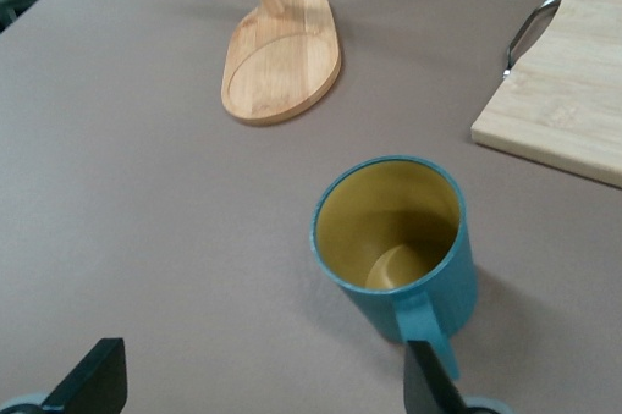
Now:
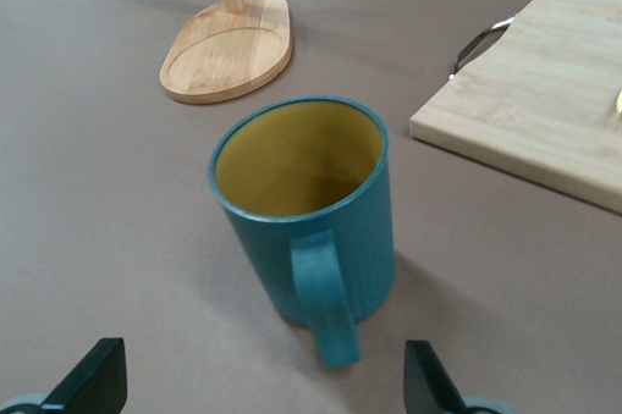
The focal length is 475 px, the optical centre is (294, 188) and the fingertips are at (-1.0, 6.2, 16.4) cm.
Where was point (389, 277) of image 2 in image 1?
[473, 297]
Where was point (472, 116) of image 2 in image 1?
[532, 120]
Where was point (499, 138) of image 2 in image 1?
[561, 142]
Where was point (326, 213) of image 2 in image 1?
[422, 283]
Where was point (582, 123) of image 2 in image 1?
out of view
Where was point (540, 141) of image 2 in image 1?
[603, 141]
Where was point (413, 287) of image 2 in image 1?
[495, 299]
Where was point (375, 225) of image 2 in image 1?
[461, 273]
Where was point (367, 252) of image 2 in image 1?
[455, 292]
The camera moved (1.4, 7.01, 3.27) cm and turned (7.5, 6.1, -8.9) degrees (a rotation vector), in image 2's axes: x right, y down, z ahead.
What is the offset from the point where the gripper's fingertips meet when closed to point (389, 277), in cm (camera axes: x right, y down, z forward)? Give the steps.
Match in image 1: (473, 297)
Lens distortion: small
With the camera's turn undone = (473, 297) rotated by (-7.5, -6.1, 8.9) degrees = (400, 383)
Shift in y = 383 - 277 = 106 px
Pixels from centre = 383 - 188 = 195 px
Depth = (focal length * move down - pixels from centre * move ahead) / shift = (475 * 7.01 - 195 * 3.27) / 106 = (3329.75 - 637.65) / 106 = 2692.1 / 106 = 25.4 cm
Right of the camera = (x - centre x) * depth / focal length = (389 - 294) * 25.4 / 475 = 5.1 cm
Down from the camera = (y - centre y) * depth / focal length = (277 - 188) * 25.4 / 475 = 4.8 cm
From the fingertips = (right, down, depth) - fingertips = (5.1, 4.8, 25.4) - (-1.0, 6.2, 16.4) = (6.1, -1.4, 9.0) cm
If I closed now, would that point be between the fingertips? no
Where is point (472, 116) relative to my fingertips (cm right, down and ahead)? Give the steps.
Match in image 1: (532, 120)
Lens distortion: small
With the camera's turn undone = (532, 120) rotated by (-7.5, -6.1, 8.9) degrees = (473, 216)
Shift in y = 216 - 116 = 100 px
Pixels from centre = 216 - 188 = 28 px
Depth = (focal length * move down - pixels from centre * move ahead) / shift = (475 * 7.01 - 28 * 3.27) / 100 = (3329.75 - 91.56) / 100 = 3238.19 / 100 = 32.4 cm
Right of the camera = (x - centre x) * depth / focal length = (472 - 294) * 32.4 / 475 = 12.1 cm
Down from the camera = (y - centre y) * depth / focal length = (116 - 188) * 32.4 / 475 = -4.9 cm
From the fingertips = (right, down, depth) - fingertips = (12.1, -4.9, 32.4) - (-1.0, 6.2, 16.4) = (13.1, -11.1, 16.0) cm
If I closed now, would that point be between the fingertips? no
